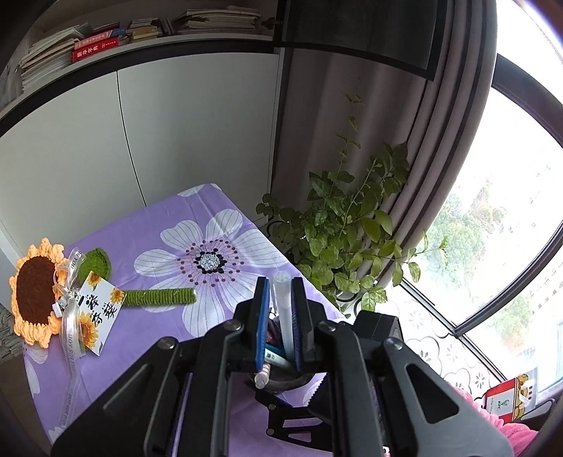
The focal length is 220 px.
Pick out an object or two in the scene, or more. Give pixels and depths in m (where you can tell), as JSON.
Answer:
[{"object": "window", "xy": [510, 218]}, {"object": "frosted pen", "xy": [284, 309], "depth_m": 0.126}]

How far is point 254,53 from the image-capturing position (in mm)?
509

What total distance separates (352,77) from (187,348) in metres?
0.71

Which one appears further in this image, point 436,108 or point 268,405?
point 436,108

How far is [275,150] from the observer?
2.949 feet

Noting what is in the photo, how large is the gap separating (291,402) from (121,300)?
26.6 centimetres

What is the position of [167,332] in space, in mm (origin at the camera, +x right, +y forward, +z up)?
(-160, 244, -142)

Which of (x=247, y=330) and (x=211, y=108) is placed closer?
(x=247, y=330)

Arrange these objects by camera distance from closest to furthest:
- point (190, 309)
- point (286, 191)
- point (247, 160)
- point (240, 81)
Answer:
point (190, 309) → point (240, 81) → point (247, 160) → point (286, 191)

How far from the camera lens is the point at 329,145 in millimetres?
700

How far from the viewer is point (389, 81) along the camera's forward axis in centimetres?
43.6

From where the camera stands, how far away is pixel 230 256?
13.89 inches

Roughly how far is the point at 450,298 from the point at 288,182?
106.1 centimetres

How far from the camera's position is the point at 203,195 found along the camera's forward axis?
0.45 meters

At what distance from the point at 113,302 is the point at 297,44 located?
782 mm

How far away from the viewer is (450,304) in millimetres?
861

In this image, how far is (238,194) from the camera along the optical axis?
882mm

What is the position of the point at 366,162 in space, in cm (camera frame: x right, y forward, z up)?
(25.4, 60.1, 20.4)
